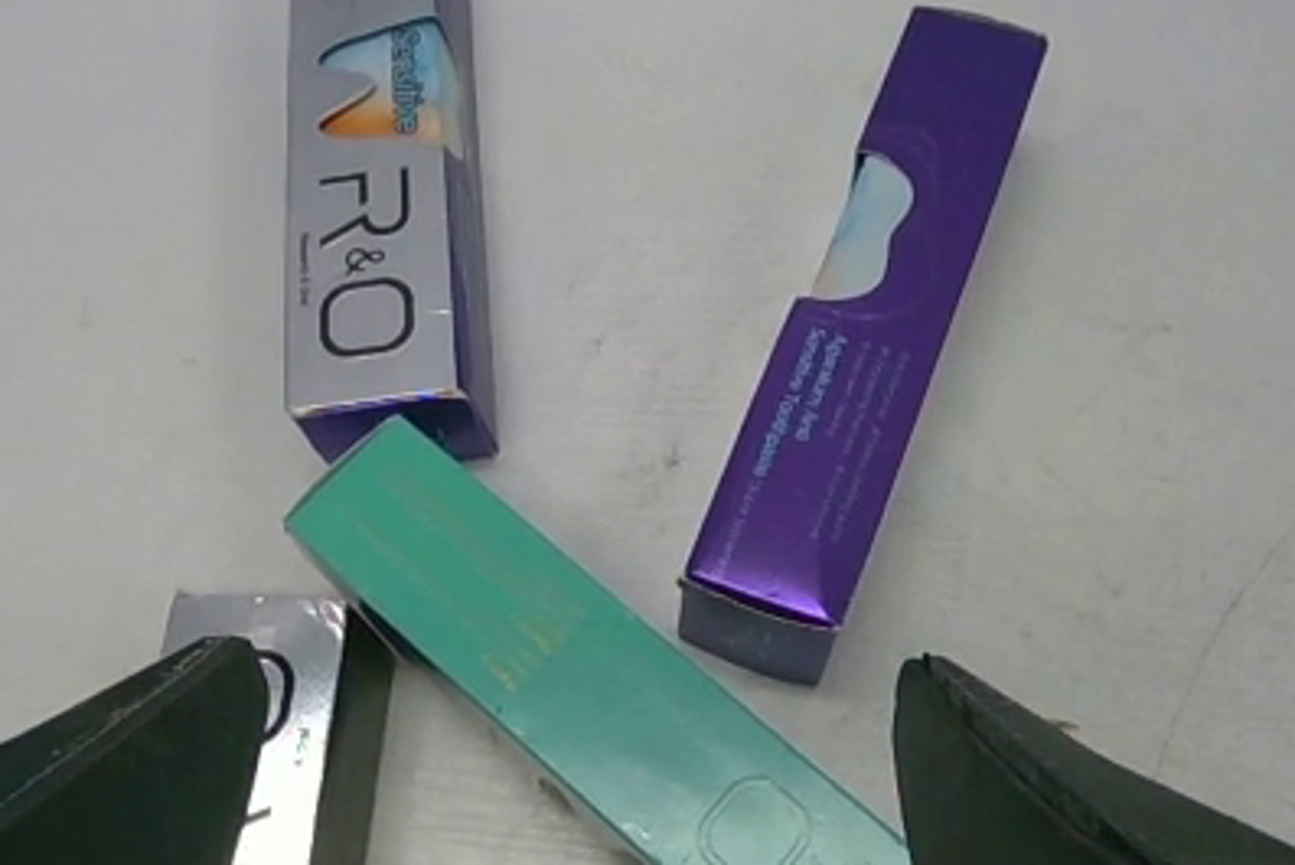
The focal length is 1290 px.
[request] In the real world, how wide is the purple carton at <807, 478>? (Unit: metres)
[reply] 0.038
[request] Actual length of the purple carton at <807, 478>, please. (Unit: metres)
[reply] 0.191
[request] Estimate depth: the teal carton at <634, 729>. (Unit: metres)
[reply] 0.287
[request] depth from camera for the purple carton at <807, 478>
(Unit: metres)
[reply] 0.307
